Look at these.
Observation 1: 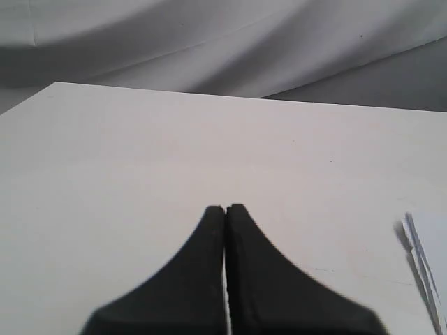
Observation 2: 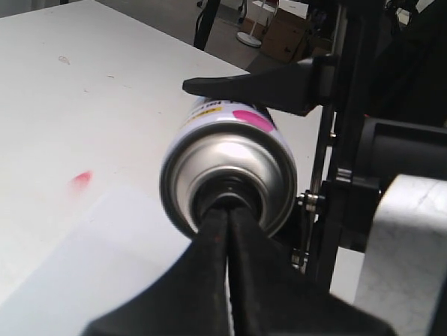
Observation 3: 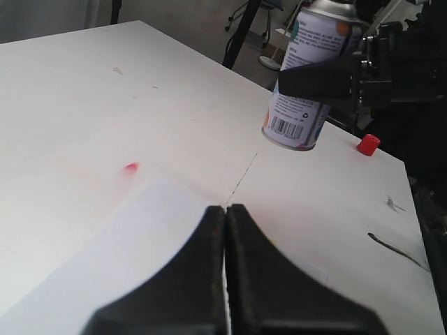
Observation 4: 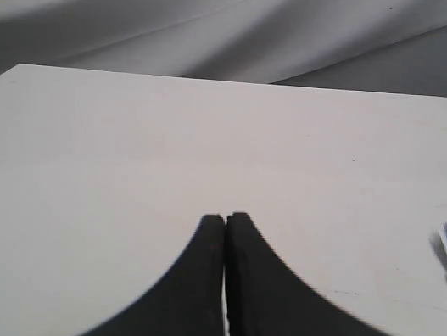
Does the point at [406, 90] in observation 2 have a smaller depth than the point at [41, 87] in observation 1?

no

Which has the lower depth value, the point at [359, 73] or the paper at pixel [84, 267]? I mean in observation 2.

the point at [359, 73]

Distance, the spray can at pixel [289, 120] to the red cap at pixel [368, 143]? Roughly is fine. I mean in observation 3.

around 20 inches

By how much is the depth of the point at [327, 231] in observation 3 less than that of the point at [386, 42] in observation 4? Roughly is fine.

16 inches

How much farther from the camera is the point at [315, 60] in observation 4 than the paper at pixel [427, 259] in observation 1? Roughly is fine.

22 inches

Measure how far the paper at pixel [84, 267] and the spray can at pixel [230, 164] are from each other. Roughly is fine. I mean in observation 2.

around 8 inches

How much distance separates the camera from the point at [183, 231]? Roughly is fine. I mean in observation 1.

around 15 inches

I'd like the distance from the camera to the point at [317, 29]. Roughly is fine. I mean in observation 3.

around 10 inches

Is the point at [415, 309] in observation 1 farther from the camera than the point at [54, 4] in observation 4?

no

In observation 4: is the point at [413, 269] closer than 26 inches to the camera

yes

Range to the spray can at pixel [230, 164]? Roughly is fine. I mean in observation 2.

around 6 inches

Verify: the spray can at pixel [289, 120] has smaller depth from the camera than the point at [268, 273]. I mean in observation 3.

no

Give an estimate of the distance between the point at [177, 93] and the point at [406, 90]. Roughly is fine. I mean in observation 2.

around 50 inches

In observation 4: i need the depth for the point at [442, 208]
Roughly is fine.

around 17 inches

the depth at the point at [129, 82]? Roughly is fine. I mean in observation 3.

around 23 inches

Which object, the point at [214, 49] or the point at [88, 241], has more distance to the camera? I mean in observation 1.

the point at [214, 49]

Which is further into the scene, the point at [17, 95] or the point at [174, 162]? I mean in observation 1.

the point at [17, 95]

